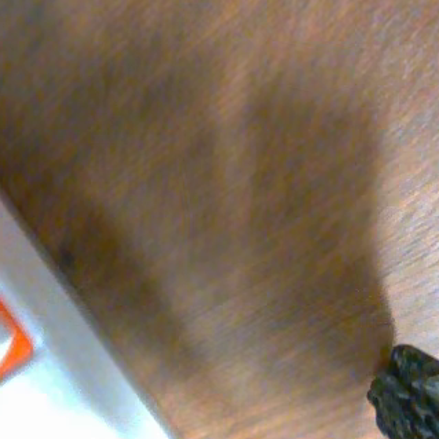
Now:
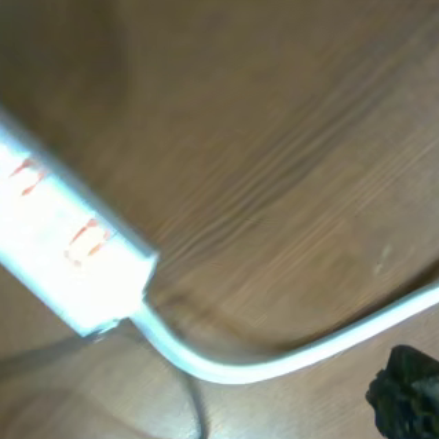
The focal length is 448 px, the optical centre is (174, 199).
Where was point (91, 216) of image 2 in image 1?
out of view
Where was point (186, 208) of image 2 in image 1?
out of view
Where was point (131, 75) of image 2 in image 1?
[369, 156]
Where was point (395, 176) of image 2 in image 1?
out of view
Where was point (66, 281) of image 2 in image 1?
out of view
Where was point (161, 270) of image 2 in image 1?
out of view
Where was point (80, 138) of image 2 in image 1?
[160, 261]
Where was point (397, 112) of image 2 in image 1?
out of view
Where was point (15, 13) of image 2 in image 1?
out of view
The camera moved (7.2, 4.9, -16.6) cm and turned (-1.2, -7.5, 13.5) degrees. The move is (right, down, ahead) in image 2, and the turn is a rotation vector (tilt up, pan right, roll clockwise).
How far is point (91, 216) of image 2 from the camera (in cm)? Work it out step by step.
Match in image 1: out of view, so can't triangulate
Estimated depth ≈ 26.9 cm
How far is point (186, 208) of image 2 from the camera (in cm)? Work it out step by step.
Match in image 1: out of view, so can't triangulate
Estimated depth ≈ 26.5 cm
